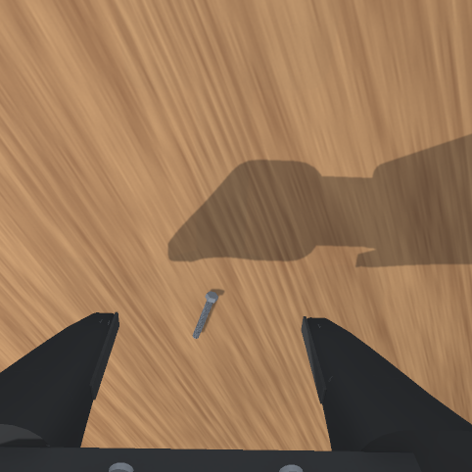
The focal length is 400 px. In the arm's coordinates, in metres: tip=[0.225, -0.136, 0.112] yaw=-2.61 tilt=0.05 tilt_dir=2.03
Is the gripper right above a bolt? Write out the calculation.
Bolt: at (205, 312)
Going straight down, the gripper lands at: (212, 271)
Gap right in the image ≈ -0.003 m
Gap up in the image ≈ -0.019 m
Image right, in the arm's axes = (cos(yaw), sin(yaw)) = (cos(-2.61), sin(-2.61)) = (-0.862, -0.507)
Image up, in the arm's axes = (-sin(yaw), cos(yaw)) = (0.507, -0.862)
Move = gap right * image right + gap up * image up = -0.003 * (-0.862, -0.507) + (-0.019) * (0.507, -0.862) = (-0.007, 0.018) m
New position = tip + move = (0.225, -0.136) + (-0.007, 0.018) = (0.218, -0.118) m
Length of the move = sqrt((-0.007)^2 + 0.018^2) = 0.019 m
Lined up (within 0.02 m)? 0.019 < 0.02, so yes
